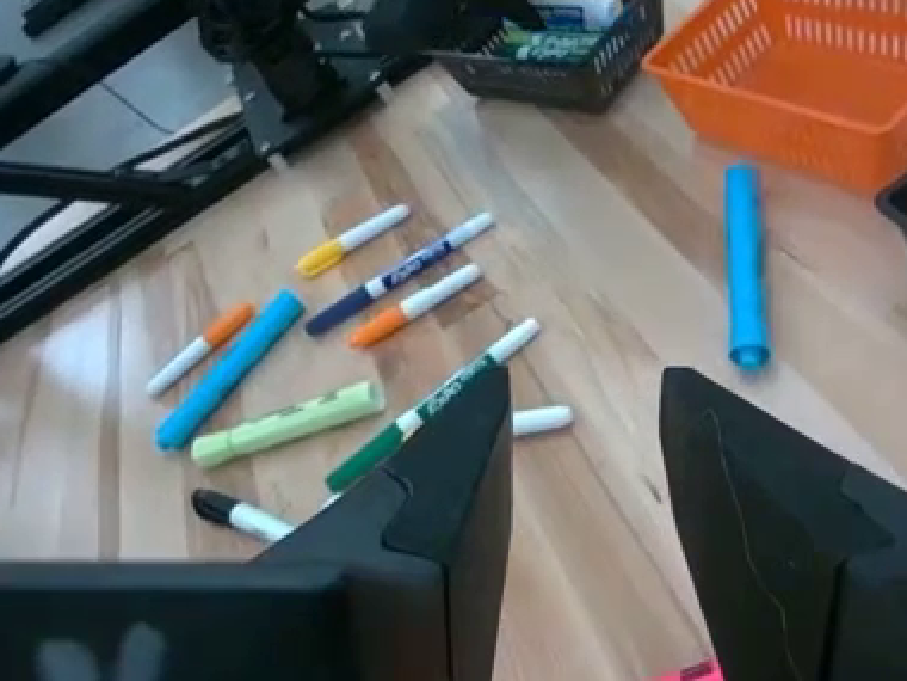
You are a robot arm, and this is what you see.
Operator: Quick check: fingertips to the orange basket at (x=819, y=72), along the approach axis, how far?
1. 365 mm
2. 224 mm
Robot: 1. 365 mm
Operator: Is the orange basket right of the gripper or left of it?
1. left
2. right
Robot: 2. right
